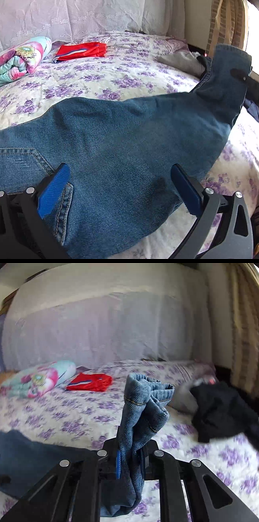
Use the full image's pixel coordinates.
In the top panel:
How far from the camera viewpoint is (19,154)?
80 mm

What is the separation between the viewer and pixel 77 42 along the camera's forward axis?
507 mm

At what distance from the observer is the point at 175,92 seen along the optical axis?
271 mm

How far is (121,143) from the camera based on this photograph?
131 mm

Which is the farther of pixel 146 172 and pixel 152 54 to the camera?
pixel 152 54

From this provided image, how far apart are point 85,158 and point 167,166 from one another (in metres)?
0.083

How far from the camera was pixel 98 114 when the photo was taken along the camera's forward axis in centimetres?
13.8

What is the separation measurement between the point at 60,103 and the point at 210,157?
19.8 centimetres

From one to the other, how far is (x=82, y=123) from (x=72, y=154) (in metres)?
0.037

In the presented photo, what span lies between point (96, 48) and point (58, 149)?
497 millimetres

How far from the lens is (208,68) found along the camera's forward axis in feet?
1.241

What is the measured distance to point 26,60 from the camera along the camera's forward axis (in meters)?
0.229

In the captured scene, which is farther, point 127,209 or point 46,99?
point 46,99

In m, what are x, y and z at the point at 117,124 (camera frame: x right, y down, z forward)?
(-0.015, -0.006, 0.145)

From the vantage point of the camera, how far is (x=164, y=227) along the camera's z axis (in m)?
0.080

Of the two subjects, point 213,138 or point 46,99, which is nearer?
point 213,138

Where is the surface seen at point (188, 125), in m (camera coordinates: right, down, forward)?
(0.084, -0.005, 0.161)
